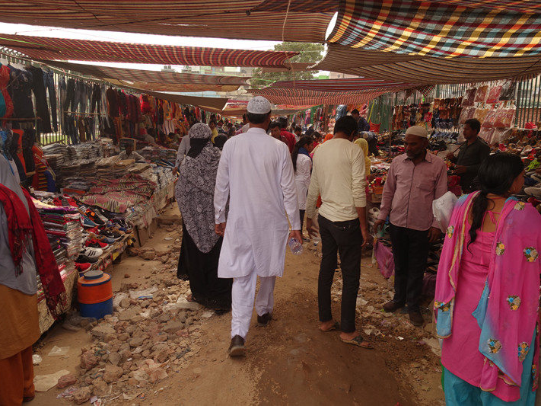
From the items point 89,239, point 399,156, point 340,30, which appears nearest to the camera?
point 340,30

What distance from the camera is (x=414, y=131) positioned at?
3582mm

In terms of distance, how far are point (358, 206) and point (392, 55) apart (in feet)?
6.33

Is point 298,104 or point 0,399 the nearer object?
point 0,399

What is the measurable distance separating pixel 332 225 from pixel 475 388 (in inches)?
60.5

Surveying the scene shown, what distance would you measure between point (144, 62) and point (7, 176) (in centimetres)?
404

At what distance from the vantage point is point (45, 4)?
3.03m

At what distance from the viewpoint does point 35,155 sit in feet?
19.6

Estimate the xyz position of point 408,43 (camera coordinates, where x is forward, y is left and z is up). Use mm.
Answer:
(3312, -1200, 1393)

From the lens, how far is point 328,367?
2.96m

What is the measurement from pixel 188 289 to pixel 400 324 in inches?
102

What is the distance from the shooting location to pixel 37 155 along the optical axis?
599 centimetres

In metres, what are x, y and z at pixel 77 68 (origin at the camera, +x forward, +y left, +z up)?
(6.24, 3.18, 2.22)

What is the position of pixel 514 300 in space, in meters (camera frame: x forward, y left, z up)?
(1.94, -1.24, -0.50)

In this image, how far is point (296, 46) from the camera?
38697mm

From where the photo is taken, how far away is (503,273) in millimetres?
1944

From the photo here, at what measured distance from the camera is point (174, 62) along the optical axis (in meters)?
5.91

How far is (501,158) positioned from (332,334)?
2.17m

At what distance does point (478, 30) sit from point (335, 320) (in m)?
2.84

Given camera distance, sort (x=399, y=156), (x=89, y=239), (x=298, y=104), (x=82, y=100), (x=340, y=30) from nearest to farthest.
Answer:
(x=340, y=30) < (x=399, y=156) < (x=89, y=239) < (x=82, y=100) < (x=298, y=104)

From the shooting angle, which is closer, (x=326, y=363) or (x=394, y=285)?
(x=326, y=363)

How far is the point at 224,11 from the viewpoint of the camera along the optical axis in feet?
10.2

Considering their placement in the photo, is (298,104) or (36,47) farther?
(298,104)
